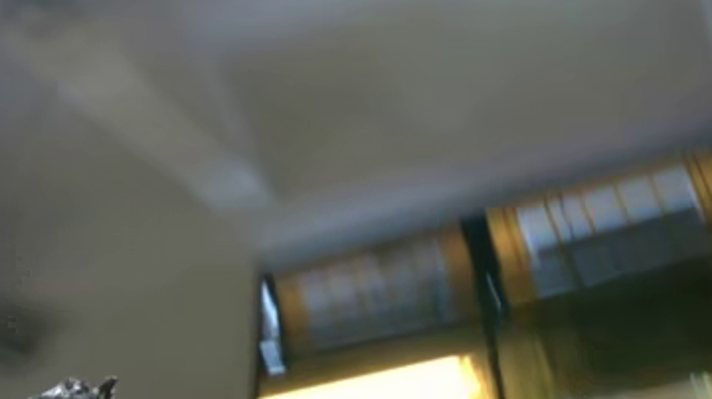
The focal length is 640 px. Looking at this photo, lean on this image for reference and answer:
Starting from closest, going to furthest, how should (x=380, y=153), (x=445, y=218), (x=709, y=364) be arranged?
1. (x=709, y=364)
2. (x=380, y=153)
3. (x=445, y=218)

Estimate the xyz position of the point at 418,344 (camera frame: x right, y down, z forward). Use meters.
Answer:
(0.328, 0.743, 3.293)

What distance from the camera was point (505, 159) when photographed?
3.174 m

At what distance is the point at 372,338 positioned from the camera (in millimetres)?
3434

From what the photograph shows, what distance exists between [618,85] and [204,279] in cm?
255.7

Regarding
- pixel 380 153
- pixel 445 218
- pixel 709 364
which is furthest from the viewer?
pixel 445 218

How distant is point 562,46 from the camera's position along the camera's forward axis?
2.616 meters

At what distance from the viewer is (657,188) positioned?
9.878ft

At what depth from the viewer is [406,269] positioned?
11.526 ft

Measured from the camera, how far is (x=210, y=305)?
3.819 m

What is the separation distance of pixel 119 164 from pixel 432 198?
5.295 feet

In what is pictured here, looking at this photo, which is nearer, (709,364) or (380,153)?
(709,364)

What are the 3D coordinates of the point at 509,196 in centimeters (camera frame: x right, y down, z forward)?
(83.4, -1.6, 340.0)

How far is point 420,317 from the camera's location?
11.003 ft

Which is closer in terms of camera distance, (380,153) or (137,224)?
(380,153)

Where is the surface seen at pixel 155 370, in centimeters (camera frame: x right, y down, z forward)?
(-110.6, 95.6, 377.1)

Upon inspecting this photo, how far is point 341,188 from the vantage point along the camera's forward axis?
3.431 m

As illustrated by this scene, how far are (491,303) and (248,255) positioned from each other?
151.0 centimetres

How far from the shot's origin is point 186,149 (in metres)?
3.239

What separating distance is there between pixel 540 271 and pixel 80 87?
2.300 m

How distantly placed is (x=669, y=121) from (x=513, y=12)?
39.86 inches

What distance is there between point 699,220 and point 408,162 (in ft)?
4.686
